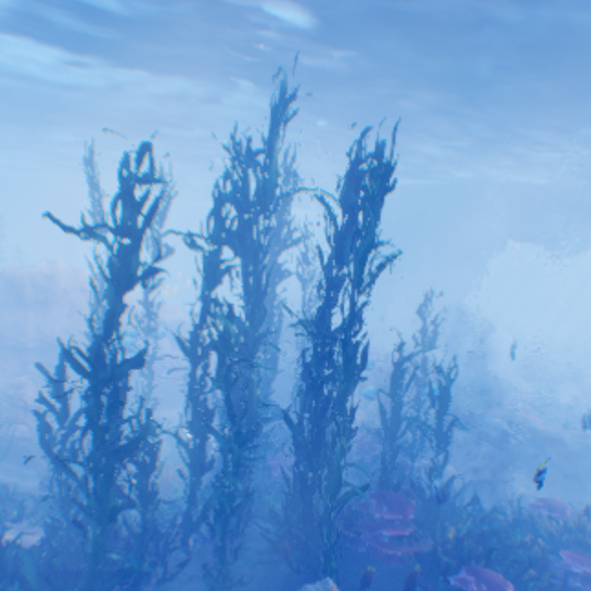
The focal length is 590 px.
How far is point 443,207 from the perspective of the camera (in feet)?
126

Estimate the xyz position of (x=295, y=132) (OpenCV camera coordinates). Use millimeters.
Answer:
(159, -7372, 29917)

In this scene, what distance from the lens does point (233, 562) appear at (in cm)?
1032

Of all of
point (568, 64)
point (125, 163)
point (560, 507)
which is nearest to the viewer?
point (125, 163)

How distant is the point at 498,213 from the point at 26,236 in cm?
4884

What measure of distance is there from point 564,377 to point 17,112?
134 ft

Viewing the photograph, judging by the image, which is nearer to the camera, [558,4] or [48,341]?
[558,4]

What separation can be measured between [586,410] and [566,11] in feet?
31.2

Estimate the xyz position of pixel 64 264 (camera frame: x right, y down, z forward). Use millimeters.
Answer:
(-9424, -996, 25679)

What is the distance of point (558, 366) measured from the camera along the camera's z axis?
48106 mm

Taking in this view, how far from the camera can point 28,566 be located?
29.8 ft

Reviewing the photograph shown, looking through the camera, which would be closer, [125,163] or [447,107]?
[125,163]

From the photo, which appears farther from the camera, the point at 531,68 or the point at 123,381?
the point at 531,68

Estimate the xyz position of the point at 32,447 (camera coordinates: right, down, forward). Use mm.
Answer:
(-7563, 4500, 16966)

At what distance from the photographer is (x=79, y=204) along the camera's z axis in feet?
207

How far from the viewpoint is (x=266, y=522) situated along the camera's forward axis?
1216 centimetres

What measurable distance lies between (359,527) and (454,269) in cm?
3008

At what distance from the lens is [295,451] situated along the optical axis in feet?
35.3

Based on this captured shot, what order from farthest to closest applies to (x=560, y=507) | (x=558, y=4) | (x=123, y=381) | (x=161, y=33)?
(x=161, y=33) → (x=558, y=4) → (x=560, y=507) → (x=123, y=381)

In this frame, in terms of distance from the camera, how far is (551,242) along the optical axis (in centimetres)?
3728

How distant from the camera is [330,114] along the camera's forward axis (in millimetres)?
26066

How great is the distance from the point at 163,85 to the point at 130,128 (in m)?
9.29

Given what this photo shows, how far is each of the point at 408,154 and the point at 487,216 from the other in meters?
8.77
